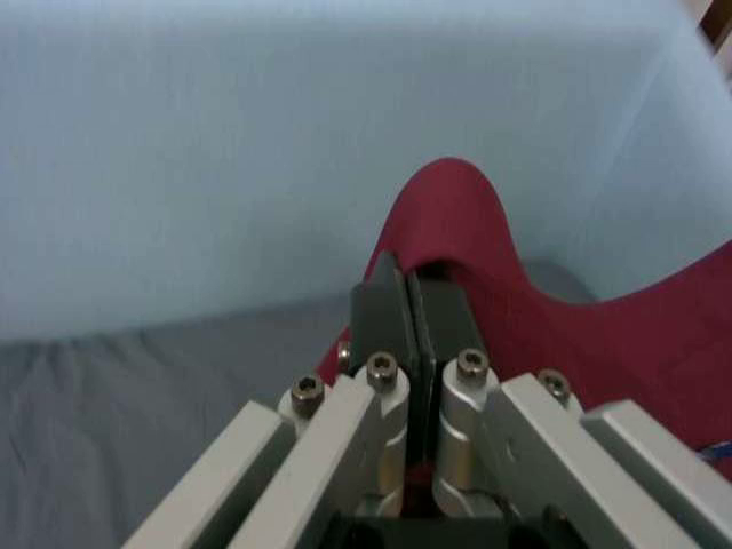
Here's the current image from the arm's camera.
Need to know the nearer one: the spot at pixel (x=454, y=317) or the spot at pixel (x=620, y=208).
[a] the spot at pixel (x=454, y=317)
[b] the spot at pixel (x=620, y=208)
[a] the spot at pixel (x=454, y=317)
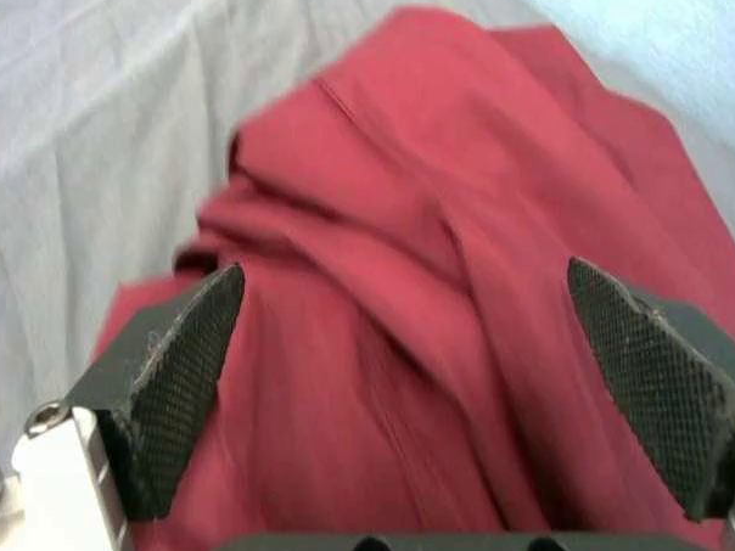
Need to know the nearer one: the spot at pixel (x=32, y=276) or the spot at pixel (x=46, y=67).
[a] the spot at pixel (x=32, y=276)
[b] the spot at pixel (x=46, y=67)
[a] the spot at pixel (x=32, y=276)
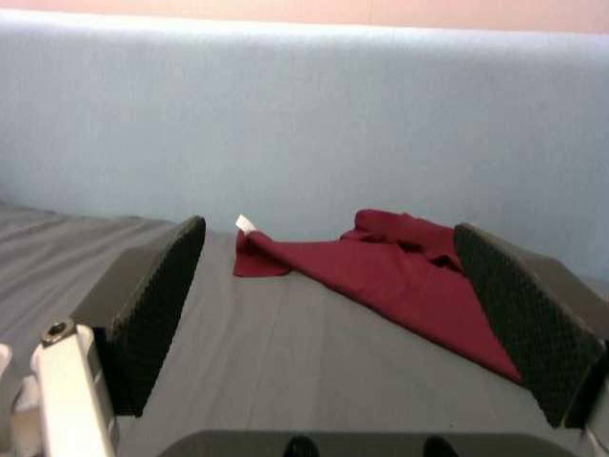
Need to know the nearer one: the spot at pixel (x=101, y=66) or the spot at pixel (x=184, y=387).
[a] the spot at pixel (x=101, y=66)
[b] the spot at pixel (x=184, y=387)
[b] the spot at pixel (x=184, y=387)
